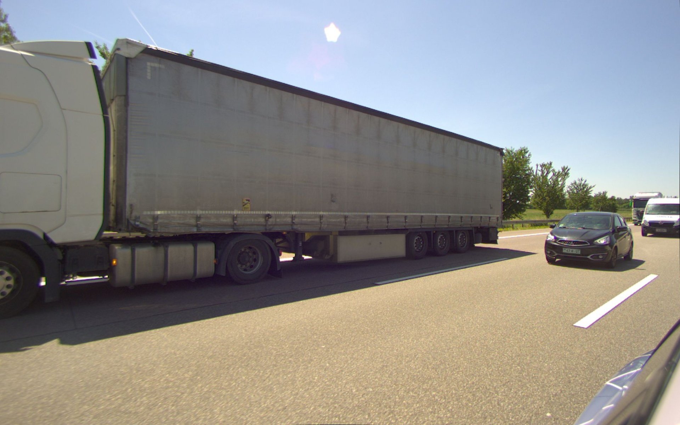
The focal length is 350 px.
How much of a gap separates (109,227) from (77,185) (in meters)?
0.75

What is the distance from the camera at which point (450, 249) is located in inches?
467

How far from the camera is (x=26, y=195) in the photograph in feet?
16.0

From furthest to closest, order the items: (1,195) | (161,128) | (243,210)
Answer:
(243,210) > (161,128) > (1,195)

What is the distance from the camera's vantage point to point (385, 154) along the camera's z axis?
31.7 ft

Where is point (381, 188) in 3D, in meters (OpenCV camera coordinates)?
(1.25, -0.51, 9.58)

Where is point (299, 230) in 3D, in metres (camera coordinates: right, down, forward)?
(-0.80, 0.47, 7.87)

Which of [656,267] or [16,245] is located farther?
[656,267]

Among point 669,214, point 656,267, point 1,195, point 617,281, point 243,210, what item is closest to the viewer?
point 1,195

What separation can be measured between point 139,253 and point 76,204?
3.79 ft

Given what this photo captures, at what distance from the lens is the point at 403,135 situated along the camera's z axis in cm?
1010

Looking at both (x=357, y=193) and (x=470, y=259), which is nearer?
(x=357, y=193)

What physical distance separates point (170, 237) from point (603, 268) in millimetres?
10570

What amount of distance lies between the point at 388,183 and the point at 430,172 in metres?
2.01

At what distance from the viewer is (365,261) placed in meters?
9.94

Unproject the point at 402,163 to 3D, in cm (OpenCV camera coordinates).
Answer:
(194, -124, 1013)

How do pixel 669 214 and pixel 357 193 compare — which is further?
pixel 669 214

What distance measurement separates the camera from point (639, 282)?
7.21m

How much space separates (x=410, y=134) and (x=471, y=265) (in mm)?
3962

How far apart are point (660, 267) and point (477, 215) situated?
16.8 ft

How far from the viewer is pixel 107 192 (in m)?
5.50

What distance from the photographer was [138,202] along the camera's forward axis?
18.9 feet

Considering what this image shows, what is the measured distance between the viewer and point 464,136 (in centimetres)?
1238
